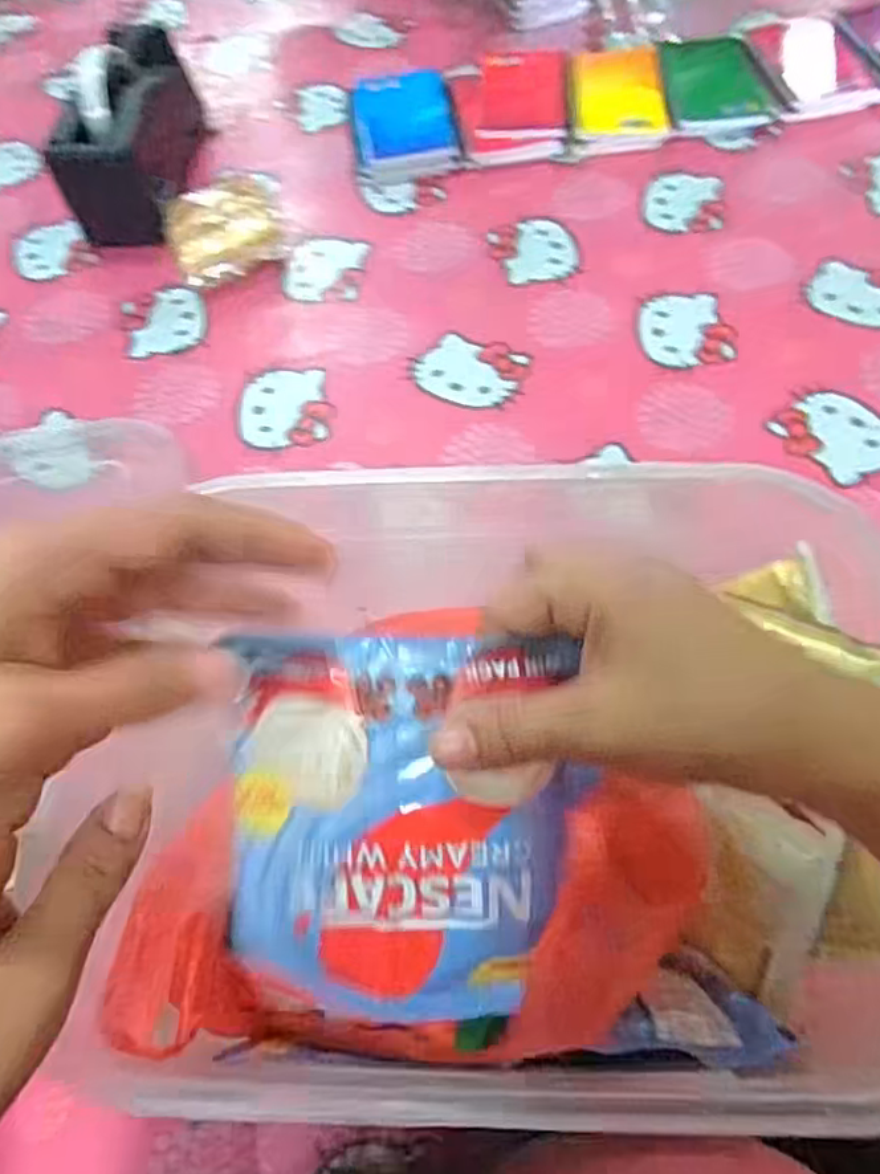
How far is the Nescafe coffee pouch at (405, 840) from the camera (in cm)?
26.0
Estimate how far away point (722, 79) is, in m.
0.732
